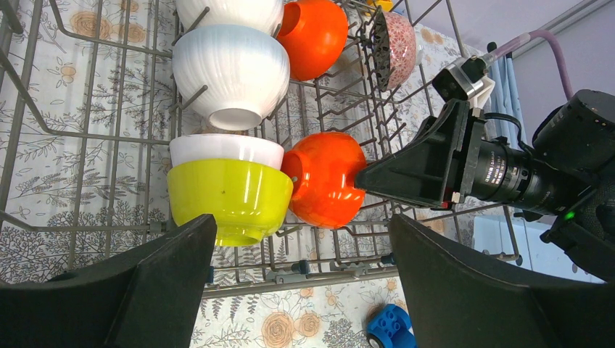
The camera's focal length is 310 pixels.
**Question:** If someone slid the white bowl located at (197, 146) over to the orange bowl located at (312, 34), would it travel up or down in the frame?
**Answer:** Up.

**Question:** Horizontally in the photo, is the path from the white bowl located at (197, 146) to the orange bowl located at (312, 34) to the right or to the left?
**Answer:** Right.

**Question:** With the camera as the reference point, is the orange bowl located at (312, 34) closer or farther than the white bowl located at (197, 146)?
**Answer:** Farther.

**Question:** Would a rightward motion of the gripper carry it toward the yellow-green bowl located at (238, 190)?
**Answer:** No.

**Question:** What is the depth of the yellow-green bowl located at (238, 190) relative to the orange bowl located at (312, 34), as seen from the camera: closer or farther?
**Answer:** Closer.

**Question:** Which way in the image, up or down, should the robot move the orange bowl located at (312, 34) to put it at the yellow-green bowl located at (238, 190)?
**Answer:** Down.

